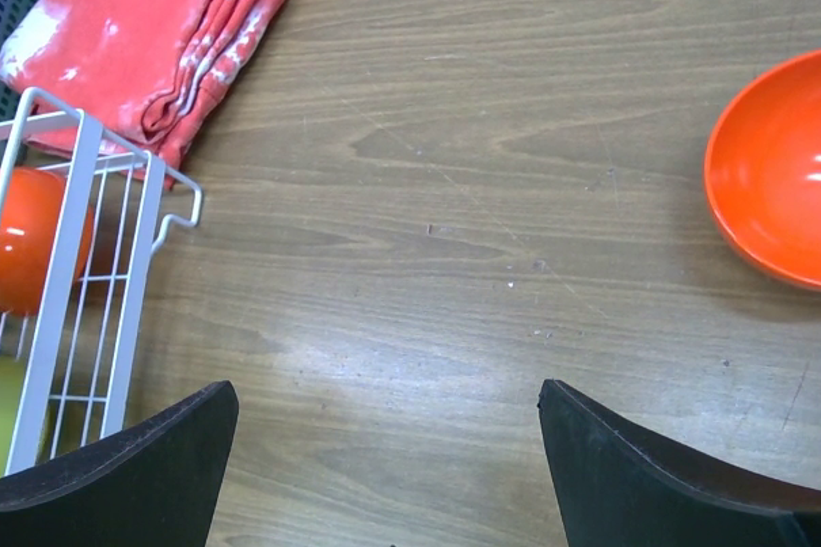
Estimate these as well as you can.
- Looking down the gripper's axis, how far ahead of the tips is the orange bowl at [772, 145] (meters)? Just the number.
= 0.15
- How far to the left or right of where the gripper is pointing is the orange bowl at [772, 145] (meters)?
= right 0.19
